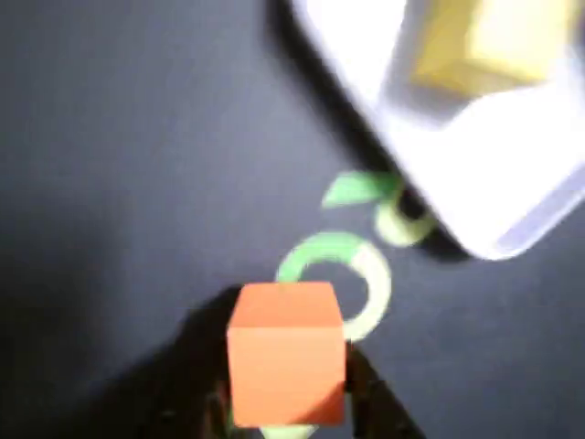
Question: How far is the spot at (x=331, y=336) away from the spot at (x=45, y=29)? [centimeters] Answer in a sentence.
Answer: The spot at (x=331, y=336) and the spot at (x=45, y=29) sit about 11.2 cm from each other.

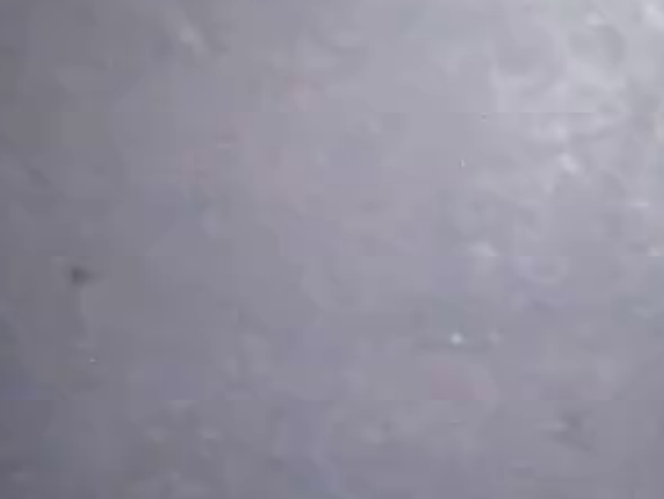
Question: How far is the spot at (x=410, y=259) away from the spot at (x=415, y=142)? [centimeters] Answer in a sentence.
Answer: The spot at (x=410, y=259) and the spot at (x=415, y=142) sit about 1.4 cm from each other.

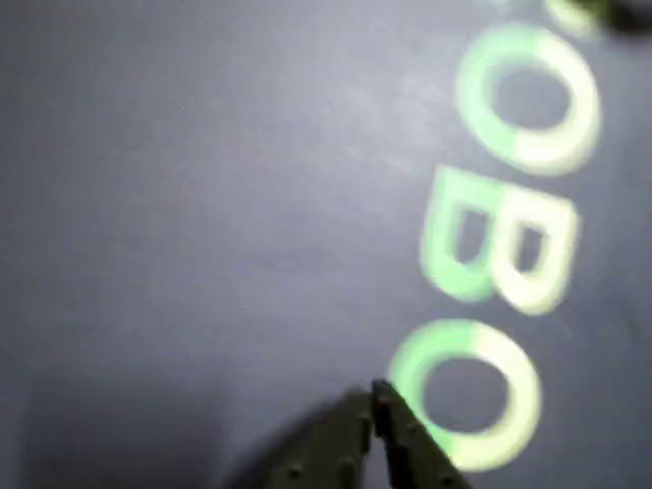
Question: How far is the spot at (x=62, y=363) away from the spot at (x=66, y=220)? [centimeters] Answer in a sentence.
Answer: The spot at (x=62, y=363) and the spot at (x=66, y=220) sit about 3.6 cm from each other.

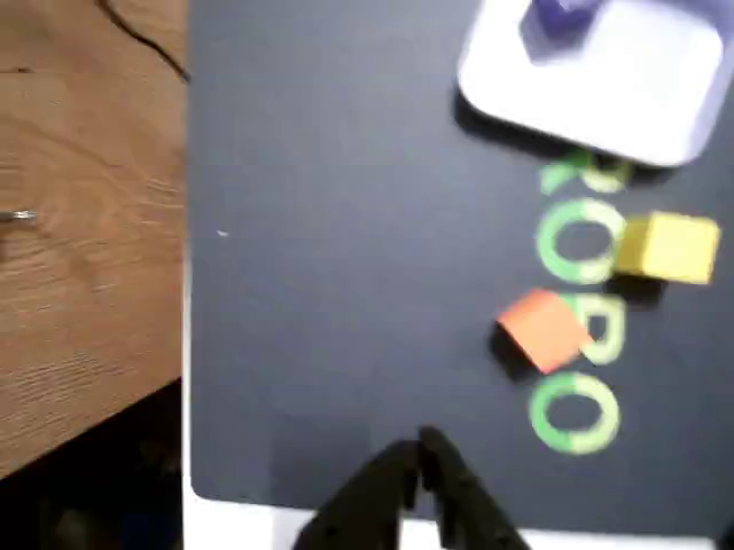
Question: How far is the spot at (x=366, y=142) away from the spot at (x=158, y=453)? [centimeters] Answer in a sentence.
Answer: The spot at (x=366, y=142) and the spot at (x=158, y=453) sit about 101.5 cm from each other.

